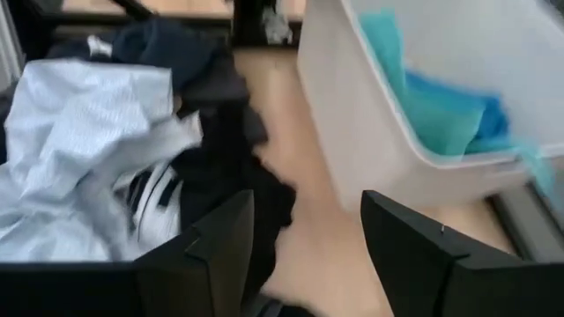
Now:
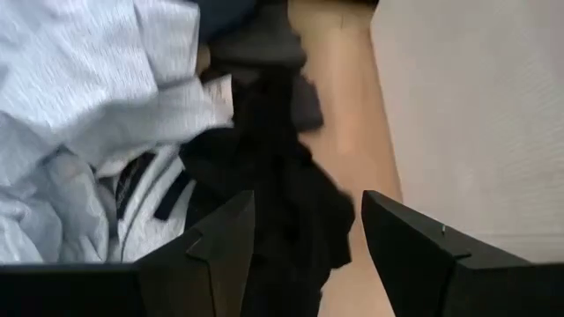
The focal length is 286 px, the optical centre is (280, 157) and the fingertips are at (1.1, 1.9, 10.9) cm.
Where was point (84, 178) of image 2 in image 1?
[105, 191]
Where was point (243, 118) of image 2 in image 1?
[210, 140]
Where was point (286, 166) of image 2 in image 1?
[242, 167]
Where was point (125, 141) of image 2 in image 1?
[131, 163]
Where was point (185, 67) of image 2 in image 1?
[166, 110]
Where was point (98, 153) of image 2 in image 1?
[113, 174]
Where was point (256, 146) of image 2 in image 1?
[221, 157]
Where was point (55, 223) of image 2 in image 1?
[89, 223]
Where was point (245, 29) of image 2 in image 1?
[204, 78]
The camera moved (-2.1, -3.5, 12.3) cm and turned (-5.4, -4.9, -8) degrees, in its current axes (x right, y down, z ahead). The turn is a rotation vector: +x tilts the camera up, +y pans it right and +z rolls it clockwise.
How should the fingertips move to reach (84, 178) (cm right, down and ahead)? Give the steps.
In image 1: (105, 191)
Lens distortion: small
With the camera's turn undone = (105, 191) rotated by (5.4, 4.9, 8) degrees = (136, 141)
Parallax in x = 136 - 84 = 52 px
Pixels from centre = 136 - 280 = -144 px
Depth = (focal length × move right - pixels from centre × move ahead) / parallax = (286 × (-2.1) - (-144) × 12.3) / 52 = (-600.6 - (-1771.2)) / 52 = 1170.6 / 52 = 22.5 cm
Right of the camera ≈ -15.6 cm
Down from the camera ≈ 1.6 cm
From the fingertips = (right, down, depth) - fingertips = (-15.6, 1.6, 22.5) - (1.1, 1.9, 10.9) = (-16.7, -0.3, 11.6) cm
Would the fingertips close on that exact spot? no
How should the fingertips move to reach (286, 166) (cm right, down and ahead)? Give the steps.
In image 1: (242, 167)
Lens distortion: small
With the camera's turn undone = (242, 167) rotated by (5.4, 4.9, 8) degrees = (267, 136)
Parallax in y = 136 - 166 = -30 px
Pixels from centre = 136 - 157 = -21 px
Depth = (focal length × move down - pixels from centre × move ahead) / parallax = (286 × (-3.5) - (-21) × 12.3) / (-30) = (-1001 - (-258.3)) / (-30) = -742.7 / (-30) = 24.8 cm
Right of the camera = (x - centre x) × depth / focal length = (286 - 280) × 24.8 / 286 = 0.5 cm
Down from the camera = (y - centre y) × depth / focal length = (166 - 157) × 24.8 / 286 = 0.8 cm
From the fingertips = (right, down, depth) - fingertips = (0.5, 0.8, 24.8) - (1.1, 1.9, 10.9) = (-0.6, -1.1, 13.9) cm
Would the fingertips close on that exact spot? no
